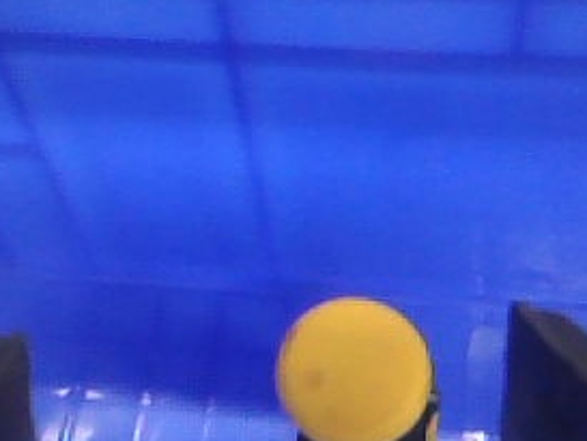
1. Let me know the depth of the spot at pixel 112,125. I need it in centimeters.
29.3 cm
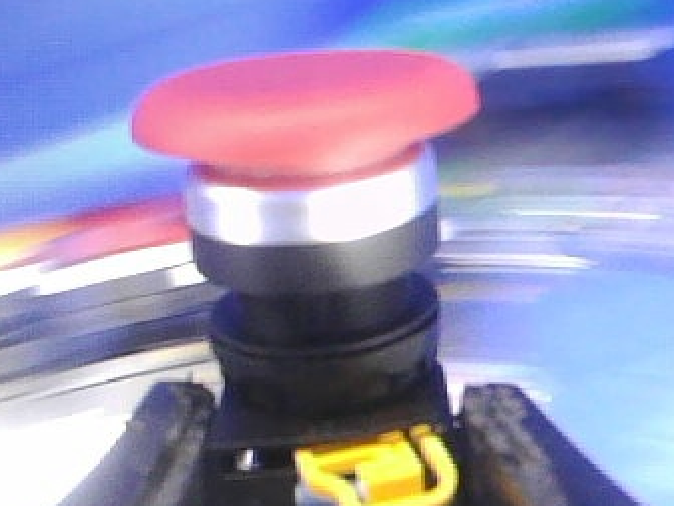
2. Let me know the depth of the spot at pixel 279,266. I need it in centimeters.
10.1 cm
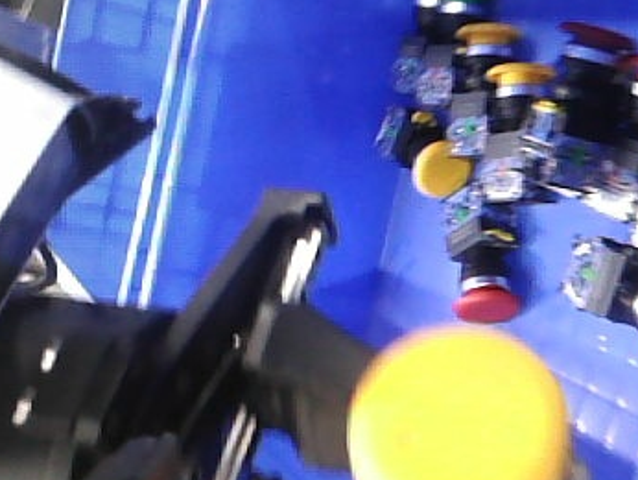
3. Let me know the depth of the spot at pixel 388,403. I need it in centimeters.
16.7 cm
